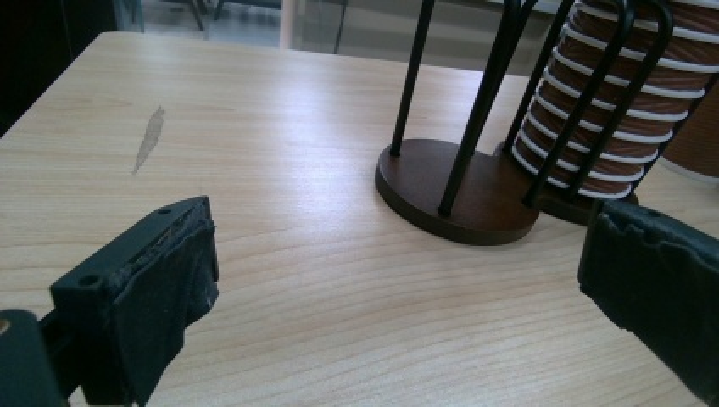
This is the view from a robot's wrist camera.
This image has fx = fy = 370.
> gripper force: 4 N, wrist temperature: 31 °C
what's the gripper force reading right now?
4 N
> How far into the scene is pixel x=568, y=340, counting from the camera (mm)? Tell me briefly.
It's about 165mm away.
> Please compare the faint scuff @ x=148, y=134 and pixel x=397, y=100 and say which is nearer to the camera. Tell me briefly.
The faint scuff @ x=148, y=134, by the look of it.
> Camera distance of pixel x=546, y=133 (mm)? Tell me briefly.
Maybe 246mm.
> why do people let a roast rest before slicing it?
resting helps the meat hold on to its juices so less runs out when you cut it.
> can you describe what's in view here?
a pale wood-grain table has a black wire rack on it, with a stack of brown ridged things with white rims that look like paper cups. there's a dark mark on the left of the surface, and two dark gripper fingers reach in from the sides. the background is a bit of floor with some thin legs showing.
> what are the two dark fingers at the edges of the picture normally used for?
they close together to grab and hold things.
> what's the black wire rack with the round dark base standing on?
a light wood-grain tabletop
